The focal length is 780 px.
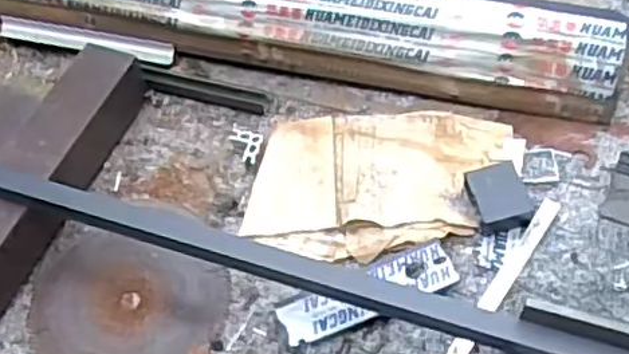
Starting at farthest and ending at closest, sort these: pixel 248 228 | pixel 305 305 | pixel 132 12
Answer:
pixel 132 12 > pixel 248 228 > pixel 305 305

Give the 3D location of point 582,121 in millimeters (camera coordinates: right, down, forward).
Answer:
(352, -73, 1028)

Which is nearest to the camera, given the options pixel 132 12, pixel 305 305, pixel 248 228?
pixel 305 305

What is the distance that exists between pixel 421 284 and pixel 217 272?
0.247 meters

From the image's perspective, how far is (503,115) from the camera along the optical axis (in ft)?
3.417

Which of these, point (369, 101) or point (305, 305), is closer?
point (305, 305)

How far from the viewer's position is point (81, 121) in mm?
1013

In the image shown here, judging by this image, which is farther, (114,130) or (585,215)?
(114,130)

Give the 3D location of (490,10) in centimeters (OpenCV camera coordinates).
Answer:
(22.6, -21.5, 101.1)

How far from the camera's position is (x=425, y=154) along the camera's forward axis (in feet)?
3.307

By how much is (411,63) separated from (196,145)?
314mm

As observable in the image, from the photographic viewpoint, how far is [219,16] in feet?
3.558

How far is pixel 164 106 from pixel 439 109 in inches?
15.33

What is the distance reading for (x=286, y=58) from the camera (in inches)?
42.73

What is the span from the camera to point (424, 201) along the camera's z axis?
963mm

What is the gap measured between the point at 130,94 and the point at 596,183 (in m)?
0.636

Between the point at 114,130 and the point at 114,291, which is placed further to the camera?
the point at 114,130

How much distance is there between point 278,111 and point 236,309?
0.981 ft

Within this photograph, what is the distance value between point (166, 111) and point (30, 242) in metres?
0.274

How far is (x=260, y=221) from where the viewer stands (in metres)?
1.006

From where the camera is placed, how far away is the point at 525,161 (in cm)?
99.6

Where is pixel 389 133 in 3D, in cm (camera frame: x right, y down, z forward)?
(10.0, -5.8, 104.3)

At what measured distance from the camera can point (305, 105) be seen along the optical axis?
109.1 centimetres
